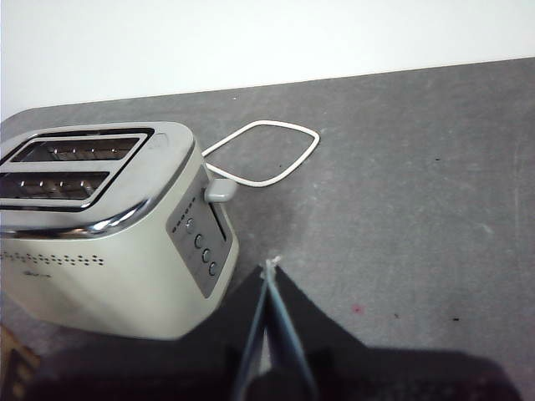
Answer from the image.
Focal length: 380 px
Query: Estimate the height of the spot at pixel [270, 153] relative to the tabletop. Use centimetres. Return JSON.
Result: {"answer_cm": 0.0}
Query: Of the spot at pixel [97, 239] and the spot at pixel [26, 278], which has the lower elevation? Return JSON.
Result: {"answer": "spot at pixel [26, 278]"}
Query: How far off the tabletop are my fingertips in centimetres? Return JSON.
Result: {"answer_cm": 24.2}
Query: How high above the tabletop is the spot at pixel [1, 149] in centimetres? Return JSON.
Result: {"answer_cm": 18.3}
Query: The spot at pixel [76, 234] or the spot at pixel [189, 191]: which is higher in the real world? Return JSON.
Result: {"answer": "spot at pixel [76, 234]"}
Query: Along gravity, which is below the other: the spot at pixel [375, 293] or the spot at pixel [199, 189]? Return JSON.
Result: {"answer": "spot at pixel [375, 293]"}
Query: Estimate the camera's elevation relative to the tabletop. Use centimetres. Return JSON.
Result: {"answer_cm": 34.9}
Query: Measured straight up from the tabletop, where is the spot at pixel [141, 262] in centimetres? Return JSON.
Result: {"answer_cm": 13.8}
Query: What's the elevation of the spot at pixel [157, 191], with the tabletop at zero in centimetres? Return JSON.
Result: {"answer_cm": 17.7}
